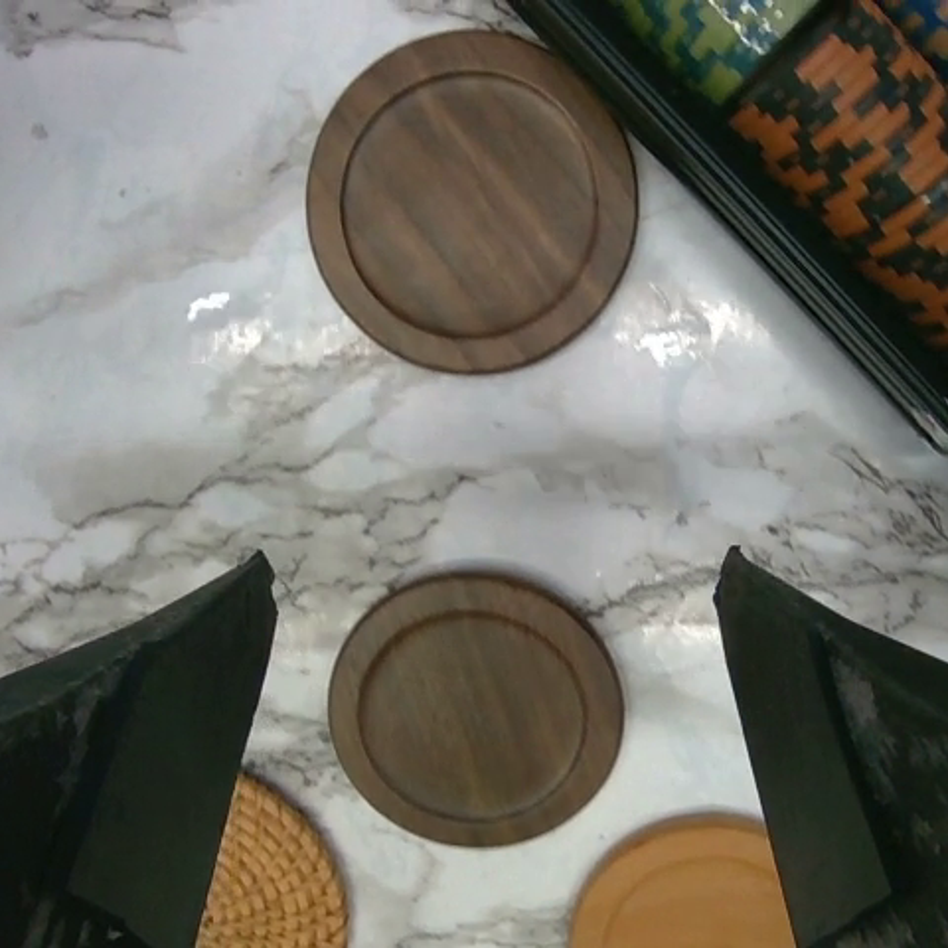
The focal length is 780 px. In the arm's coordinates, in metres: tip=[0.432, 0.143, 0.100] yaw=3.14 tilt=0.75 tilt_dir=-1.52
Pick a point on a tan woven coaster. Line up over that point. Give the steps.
Tan woven coaster: at (277, 897)
Spot straight below the gripper: (518, 510)
Offset right in the image ≈ -0.080 m
Offset up in the image ≈ -0.127 m
Image right, in the arm's axes = (cos(yaw), sin(yaw)) = (cos(3.14), sin(3.14)) = (-1.000, 0.002)
Image up, in the arm's axes = (-sin(yaw), cos(yaw)) = (-0.002, -1.000)
Move = offset right × image right + offset up × image up = -0.080 × (-1.000, 0.002) + (-0.127) × (-0.002, -1.000) = (0.080, 0.127) m
Target = tip + move = (0.432, 0.143) + (0.080, 0.127) = (0.512, 0.270) m
Length of the move = √(0.080² + 0.127²) = 0.150 m
Lined up before the move (within 0.02 m)? 0.150 ≥ 0.02, so no
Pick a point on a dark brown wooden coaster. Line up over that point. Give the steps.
Dark brown wooden coaster: at (471, 188)
Spot straight below the gripper: (518, 510)
Offset right in the image ≈ -0.011 m
Offset up in the image ≈ 0.090 m
Image right, in the arm's axes = (cos(yaw), sin(yaw)) = (cos(3.14), sin(3.14)) = (-1.000, 0.002)
Image up, in the arm's axes = (-sin(yaw), cos(yaw)) = (-0.002, -1.000)
Move = offset right × image right + offset up × image up = -0.011 × (-1.000, 0.002) + 0.090 × (-0.002, -1.000) = (0.011, -0.090) m
Target = tip + move = (0.432, 0.143) + (0.011, -0.090) = (0.443, 0.053) m
Length of the move = √(0.011² + (-0.090)²) = 0.091 m
Lined up before the move (within 0.02 m)? 0.091 ≥ 0.02, so no
